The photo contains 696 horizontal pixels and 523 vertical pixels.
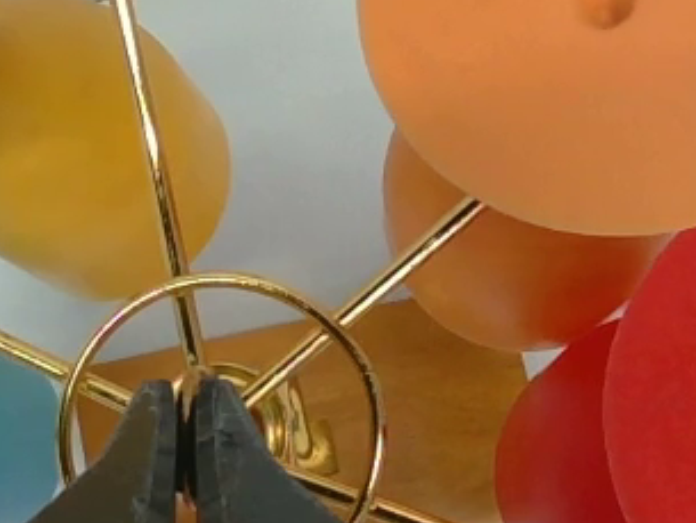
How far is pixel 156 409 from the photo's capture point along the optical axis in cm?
12.3

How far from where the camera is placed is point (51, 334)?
1.697 feet

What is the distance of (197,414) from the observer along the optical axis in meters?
0.12

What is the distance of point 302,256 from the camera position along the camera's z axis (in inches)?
20.57

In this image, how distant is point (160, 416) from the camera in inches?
4.74

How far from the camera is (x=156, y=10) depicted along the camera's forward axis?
0.56 metres

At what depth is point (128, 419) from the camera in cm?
12.0

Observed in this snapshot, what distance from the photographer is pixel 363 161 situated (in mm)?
532

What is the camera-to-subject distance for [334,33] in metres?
0.55
